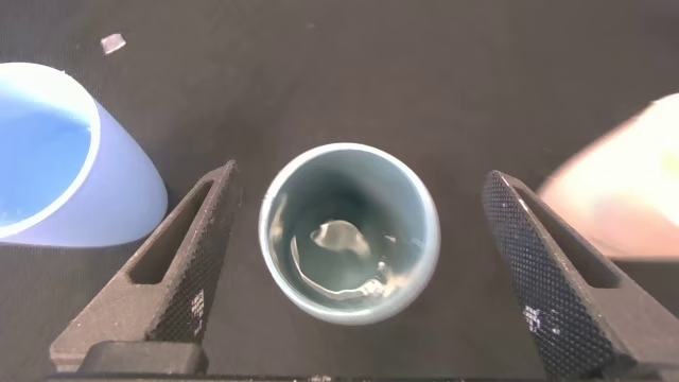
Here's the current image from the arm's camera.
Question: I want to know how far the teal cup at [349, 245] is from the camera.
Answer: Somewhere near 22.8 centimetres.

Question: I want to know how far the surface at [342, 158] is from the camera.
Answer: Somewhere near 16.0 centimetres.

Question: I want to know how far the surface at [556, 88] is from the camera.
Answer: Somewhere near 29.0 centimetres.

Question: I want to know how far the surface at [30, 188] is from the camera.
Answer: Somewhere near 18.7 centimetres.

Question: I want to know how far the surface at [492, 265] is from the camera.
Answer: Somewhere near 24.4 centimetres.

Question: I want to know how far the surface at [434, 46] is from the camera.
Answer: Somewhere near 29.1 centimetres.

